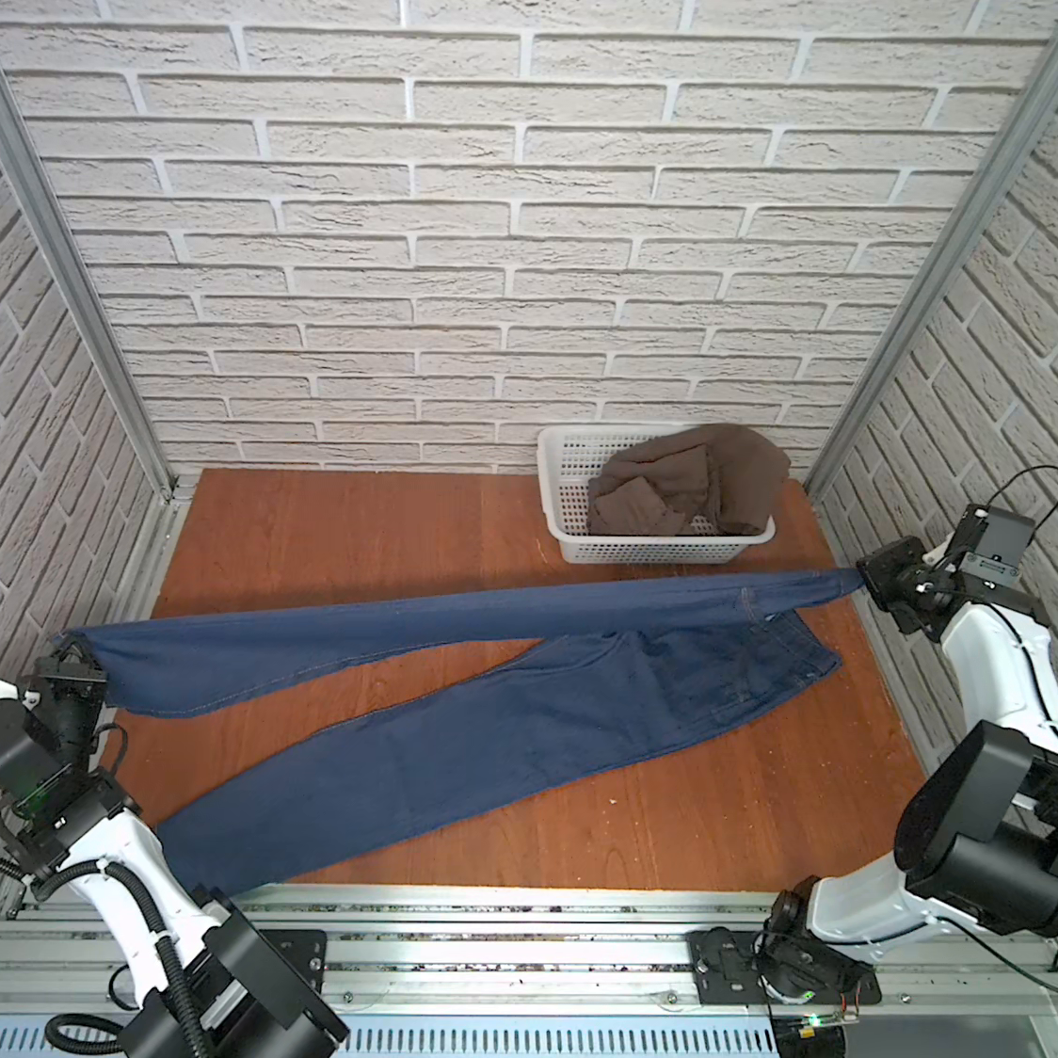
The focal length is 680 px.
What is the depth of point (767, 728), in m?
0.947
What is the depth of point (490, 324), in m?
1.047
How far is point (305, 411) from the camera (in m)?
1.172
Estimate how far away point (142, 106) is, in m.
0.811
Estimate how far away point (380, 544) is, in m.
1.150
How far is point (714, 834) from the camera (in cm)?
86.0
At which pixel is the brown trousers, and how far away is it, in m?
(714, 479), 1.139 m
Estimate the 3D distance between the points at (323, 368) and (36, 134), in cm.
45.5
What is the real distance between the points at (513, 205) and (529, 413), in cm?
35.4
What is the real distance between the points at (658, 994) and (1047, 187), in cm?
102.9
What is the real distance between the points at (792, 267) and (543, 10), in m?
0.489
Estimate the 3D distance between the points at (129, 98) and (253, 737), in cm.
80.7
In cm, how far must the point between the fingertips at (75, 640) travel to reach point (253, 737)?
27.6
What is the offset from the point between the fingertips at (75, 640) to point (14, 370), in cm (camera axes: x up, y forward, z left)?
32.4, 9.5, 13.0
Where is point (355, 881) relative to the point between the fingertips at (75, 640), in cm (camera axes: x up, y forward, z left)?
-29.5, 5.9, -30.0
